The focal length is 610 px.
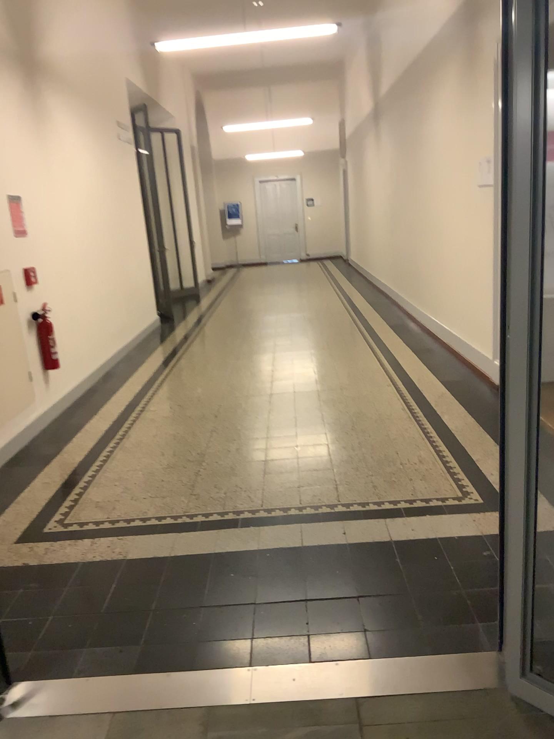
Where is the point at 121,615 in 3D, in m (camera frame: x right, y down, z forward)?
(-0.60, 0.99, 2.39)

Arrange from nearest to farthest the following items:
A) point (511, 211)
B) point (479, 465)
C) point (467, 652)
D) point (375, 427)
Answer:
point (511, 211) < point (467, 652) < point (479, 465) < point (375, 427)

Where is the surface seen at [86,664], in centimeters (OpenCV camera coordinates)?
(-66, 105, 214)

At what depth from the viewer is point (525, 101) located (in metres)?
1.46

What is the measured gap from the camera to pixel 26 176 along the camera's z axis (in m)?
4.70

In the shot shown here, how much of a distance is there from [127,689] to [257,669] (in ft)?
1.39

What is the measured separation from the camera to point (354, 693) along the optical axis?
191 cm

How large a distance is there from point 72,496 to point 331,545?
1.58 meters

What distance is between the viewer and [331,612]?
2.31 m

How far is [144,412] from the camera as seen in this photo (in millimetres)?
4863

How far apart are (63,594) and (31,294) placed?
2.77 m

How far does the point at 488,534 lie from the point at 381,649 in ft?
2.99

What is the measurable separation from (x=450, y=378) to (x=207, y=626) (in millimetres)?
3288

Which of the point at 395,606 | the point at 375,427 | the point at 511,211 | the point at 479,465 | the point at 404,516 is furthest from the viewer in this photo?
the point at 375,427

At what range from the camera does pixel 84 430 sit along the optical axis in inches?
182

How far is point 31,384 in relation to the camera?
15.1ft

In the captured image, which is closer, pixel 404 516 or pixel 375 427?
pixel 404 516

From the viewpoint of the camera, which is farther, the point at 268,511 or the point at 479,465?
the point at 479,465

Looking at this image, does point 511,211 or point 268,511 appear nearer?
point 511,211

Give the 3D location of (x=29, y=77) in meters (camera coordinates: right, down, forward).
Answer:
(-1.92, -2.20, 4.77)

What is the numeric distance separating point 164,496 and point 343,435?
4.27 ft

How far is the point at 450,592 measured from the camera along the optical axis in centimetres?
236

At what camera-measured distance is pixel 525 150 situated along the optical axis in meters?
1.47
